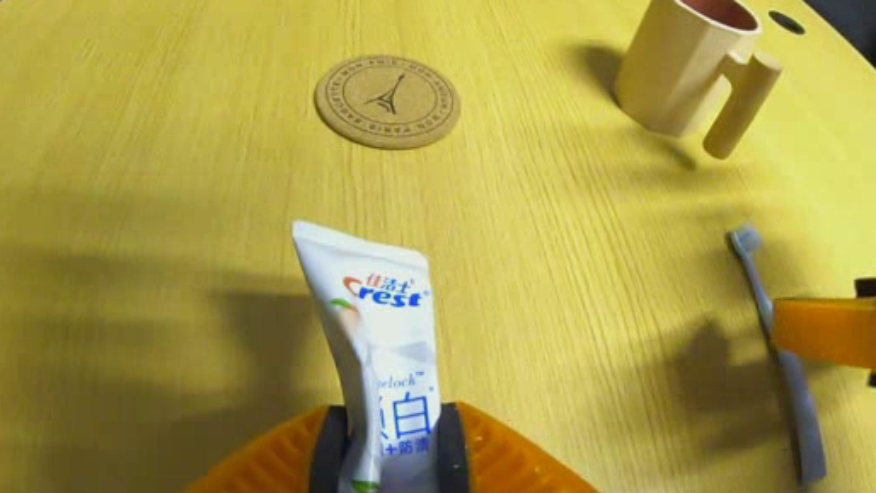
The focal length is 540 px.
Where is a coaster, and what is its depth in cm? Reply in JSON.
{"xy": [387, 99], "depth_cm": 32.5}
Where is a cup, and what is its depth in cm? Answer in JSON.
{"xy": [697, 31], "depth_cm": 27.8}
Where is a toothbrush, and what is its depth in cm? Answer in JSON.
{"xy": [743, 236], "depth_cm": 28.0}
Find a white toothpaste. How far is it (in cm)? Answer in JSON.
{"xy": [365, 275], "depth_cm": 14.3}
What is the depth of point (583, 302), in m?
0.246
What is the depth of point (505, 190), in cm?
29.1
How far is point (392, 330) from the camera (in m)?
0.136
